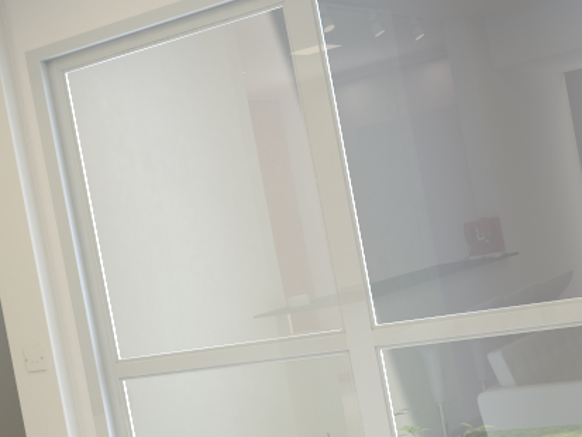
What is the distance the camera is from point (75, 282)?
5.54 metres

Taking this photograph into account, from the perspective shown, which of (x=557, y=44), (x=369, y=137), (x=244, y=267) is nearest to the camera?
(x=557, y=44)

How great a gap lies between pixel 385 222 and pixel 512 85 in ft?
2.34

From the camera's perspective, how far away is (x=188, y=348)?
5.34 metres

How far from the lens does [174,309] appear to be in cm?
536

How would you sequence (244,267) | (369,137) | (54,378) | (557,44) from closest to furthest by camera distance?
1. (557,44)
2. (369,137)
3. (244,267)
4. (54,378)

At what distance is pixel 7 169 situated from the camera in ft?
18.3

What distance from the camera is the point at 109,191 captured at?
548cm

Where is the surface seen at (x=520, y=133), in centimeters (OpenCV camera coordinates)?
(82, -30, 452)

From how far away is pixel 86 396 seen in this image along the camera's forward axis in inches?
219

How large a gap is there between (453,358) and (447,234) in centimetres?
47

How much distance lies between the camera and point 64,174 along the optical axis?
18.2 ft

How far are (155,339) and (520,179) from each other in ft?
5.90

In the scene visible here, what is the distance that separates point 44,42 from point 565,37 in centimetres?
233

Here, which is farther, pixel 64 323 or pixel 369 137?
pixel 64 323

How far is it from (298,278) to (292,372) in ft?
1.29

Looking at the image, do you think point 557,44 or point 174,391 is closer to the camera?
point 557,44

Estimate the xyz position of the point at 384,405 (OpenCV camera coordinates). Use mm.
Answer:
(362, 730, 4870)

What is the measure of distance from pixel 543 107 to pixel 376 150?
2.19 ft

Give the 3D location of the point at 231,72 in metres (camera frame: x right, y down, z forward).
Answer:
(-0.24, -0.59, 5.11)

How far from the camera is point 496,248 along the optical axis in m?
4.60

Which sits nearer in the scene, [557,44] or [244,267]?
[557,44]

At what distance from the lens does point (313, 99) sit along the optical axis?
194 inches
